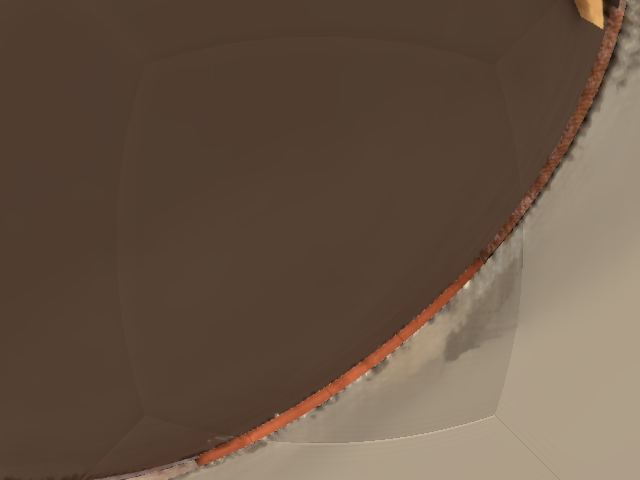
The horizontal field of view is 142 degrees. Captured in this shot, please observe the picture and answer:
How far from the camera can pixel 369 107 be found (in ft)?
0.271

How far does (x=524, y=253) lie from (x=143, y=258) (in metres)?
0.206

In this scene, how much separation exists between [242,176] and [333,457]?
93 mm

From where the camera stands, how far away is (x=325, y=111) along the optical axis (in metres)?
0.074

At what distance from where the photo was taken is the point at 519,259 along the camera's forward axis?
13.9cm

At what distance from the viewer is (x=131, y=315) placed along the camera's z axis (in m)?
0.081

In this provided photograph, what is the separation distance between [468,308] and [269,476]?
18.7cm

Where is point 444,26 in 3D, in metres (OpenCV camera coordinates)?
(0.049, -0.084, 0.069)

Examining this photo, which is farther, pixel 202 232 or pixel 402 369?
pixel 402 369

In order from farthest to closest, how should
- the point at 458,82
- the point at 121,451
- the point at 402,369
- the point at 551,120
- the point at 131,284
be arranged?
1. the point at 551,120
2. the point at 121,451
3. the point at 402,369
4. the point at 458,82
5. the point at 131,284

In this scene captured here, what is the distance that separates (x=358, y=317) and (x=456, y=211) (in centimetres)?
18.3

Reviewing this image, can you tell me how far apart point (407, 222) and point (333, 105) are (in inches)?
5.18

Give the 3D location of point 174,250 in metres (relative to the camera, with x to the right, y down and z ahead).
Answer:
(-0.048, 0.003, 0.076)

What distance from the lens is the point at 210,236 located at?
0.082m

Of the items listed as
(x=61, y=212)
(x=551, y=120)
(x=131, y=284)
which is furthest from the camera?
(x=551, y=120)

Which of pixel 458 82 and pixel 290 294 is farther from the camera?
pixel 290 294

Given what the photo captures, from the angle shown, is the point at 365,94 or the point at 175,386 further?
the point at 175,386

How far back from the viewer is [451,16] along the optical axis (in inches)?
2.59

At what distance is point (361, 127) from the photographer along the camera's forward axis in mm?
88

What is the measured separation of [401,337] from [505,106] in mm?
1712

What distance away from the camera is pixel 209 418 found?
0.310 meters

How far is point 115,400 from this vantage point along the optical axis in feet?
0.376

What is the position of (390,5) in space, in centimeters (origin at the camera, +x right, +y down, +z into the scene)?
(2.1, -7.1, 5.4)
